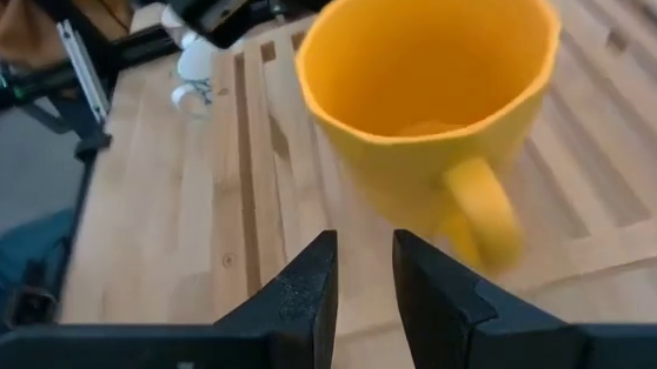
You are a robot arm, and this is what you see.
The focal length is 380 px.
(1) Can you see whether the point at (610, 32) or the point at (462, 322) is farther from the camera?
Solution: point at (610, 32)
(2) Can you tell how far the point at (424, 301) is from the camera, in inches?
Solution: 3.1
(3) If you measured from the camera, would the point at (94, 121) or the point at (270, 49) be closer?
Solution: point at (270, 49)
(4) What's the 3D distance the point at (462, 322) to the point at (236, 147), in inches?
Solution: 8.7
